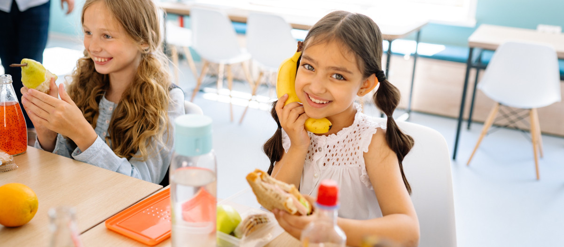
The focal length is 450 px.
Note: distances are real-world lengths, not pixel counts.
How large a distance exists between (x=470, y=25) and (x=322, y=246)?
3770 millimetres

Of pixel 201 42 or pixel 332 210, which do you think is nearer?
pixel 332 210

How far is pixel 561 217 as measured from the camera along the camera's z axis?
2.34 m

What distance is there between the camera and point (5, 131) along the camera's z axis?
116 centimetres

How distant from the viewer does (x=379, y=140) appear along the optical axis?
114 cm

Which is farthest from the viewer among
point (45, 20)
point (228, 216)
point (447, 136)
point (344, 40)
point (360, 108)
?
point (447, 136)

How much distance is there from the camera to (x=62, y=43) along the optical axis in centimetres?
567

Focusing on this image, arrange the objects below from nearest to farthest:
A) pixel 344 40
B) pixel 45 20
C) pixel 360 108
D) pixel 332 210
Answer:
pixel 332 210
pixel 344 40
pixel 360 108
pixel 45 20

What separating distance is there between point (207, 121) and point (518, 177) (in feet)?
8.56

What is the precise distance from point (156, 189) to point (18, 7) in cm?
179

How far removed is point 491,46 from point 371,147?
1980 millimetres

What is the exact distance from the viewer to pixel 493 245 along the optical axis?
2.09 m

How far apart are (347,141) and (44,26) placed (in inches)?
77.7

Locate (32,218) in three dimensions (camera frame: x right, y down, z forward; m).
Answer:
(-0.49, 0.19, 0.89)

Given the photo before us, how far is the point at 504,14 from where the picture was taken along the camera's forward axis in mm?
3789

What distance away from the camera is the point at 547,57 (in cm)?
250

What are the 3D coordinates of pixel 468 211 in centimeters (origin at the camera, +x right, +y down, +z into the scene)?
(99, 46, 239)

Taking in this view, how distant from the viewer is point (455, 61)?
356 centimetres

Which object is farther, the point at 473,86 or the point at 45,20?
the point at 473,86

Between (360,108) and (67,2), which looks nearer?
(360,108)

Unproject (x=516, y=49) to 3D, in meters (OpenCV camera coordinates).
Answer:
(1.32, -0.42, 2.55)

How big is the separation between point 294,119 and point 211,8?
273 centimetres

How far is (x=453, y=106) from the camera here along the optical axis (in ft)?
12.2
